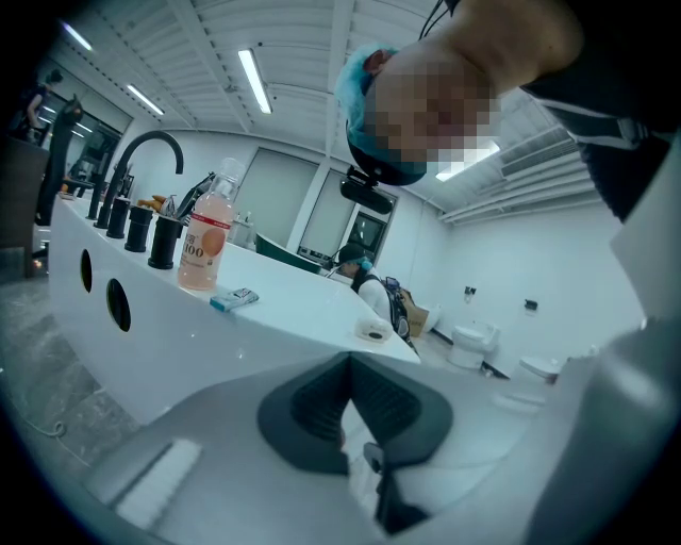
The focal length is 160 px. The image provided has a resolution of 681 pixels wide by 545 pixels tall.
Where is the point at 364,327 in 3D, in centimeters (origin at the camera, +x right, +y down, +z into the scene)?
(3.6, 9.4, 26.3)

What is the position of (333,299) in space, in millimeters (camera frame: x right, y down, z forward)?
(-29, 84, 479)

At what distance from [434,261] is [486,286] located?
1.45 m

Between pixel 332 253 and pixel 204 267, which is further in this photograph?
pixel 332 253

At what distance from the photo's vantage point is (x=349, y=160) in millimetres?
2865

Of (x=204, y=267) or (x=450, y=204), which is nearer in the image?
(x=204, y=267)

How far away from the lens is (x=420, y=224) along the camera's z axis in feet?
10.96

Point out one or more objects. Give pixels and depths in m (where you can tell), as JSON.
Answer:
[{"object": "black faucet", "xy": [116, 171]}, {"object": "small blue packet", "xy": [232, 300], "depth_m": 0.191}]

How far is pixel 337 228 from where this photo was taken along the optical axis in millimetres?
3241

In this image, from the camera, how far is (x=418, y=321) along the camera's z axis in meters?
2.24

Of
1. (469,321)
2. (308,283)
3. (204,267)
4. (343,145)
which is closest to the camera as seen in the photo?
(204,267)

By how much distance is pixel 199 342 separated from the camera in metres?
0.18

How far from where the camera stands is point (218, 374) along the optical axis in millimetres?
183

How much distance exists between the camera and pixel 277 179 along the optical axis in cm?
293.6

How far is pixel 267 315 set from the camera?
8.52 inches

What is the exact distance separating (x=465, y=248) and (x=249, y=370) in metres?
3.78

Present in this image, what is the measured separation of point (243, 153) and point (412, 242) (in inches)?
165.37

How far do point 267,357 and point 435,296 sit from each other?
3740 mm
